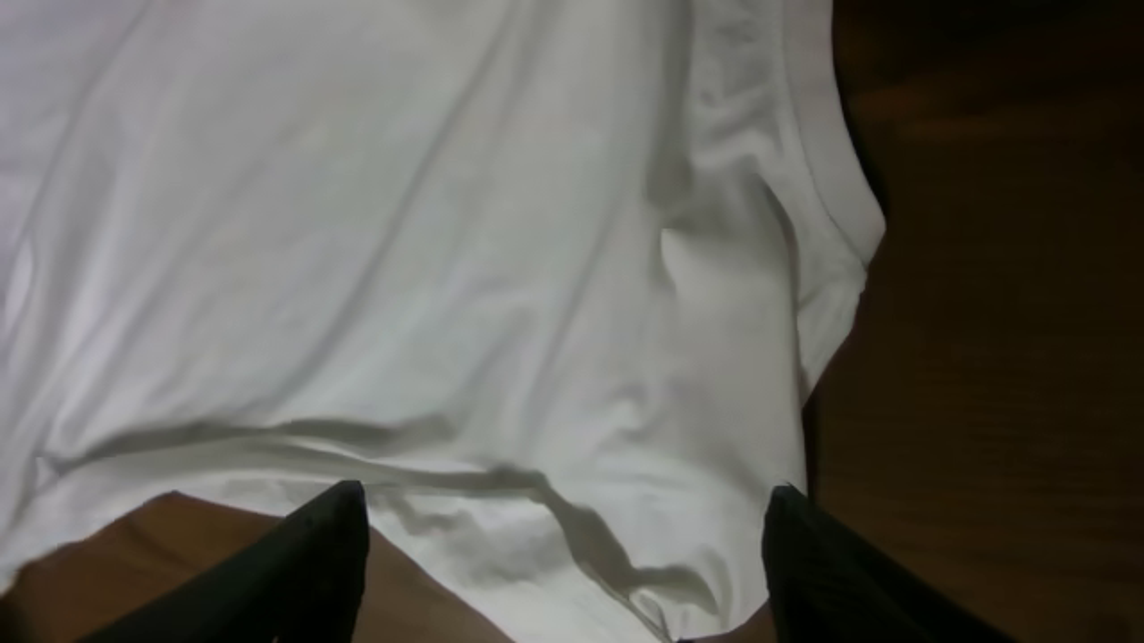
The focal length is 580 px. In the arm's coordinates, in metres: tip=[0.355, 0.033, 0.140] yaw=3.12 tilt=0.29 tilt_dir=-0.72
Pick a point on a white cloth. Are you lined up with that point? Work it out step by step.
White cloth: pixel (394, 250)
Going straight down, the gripper lands at: (649, 317)
Offset right in the picture: about -0.115 m
Offset up in the picture: about 0.023 m
Picture right, in the arm's axes = (cos(yaw), sin(yaw)) = (cos(3.12), sin(3.12)) = (-1.000, 0.022)
Picture up, in the arm's axes = (-sin(yaw), cos(yaw)) = (-0.022, -1.000)
Move = offset right * picture right + offset up * picture up = -0.115 * (-1.000, 0.022) + 0.023 * (-0.022, -1.000) = (0.114, -0.026) m
Target = tip + move = (0.355, 0.033) + (0.114, -0.026) = (0.469, 0.007) m
Distance to move = sqrt(0.114^2 + (-0.026)^2) = 0.117 m
Lined up (within 0.02 m)? 0.117 >= 0.02, so no
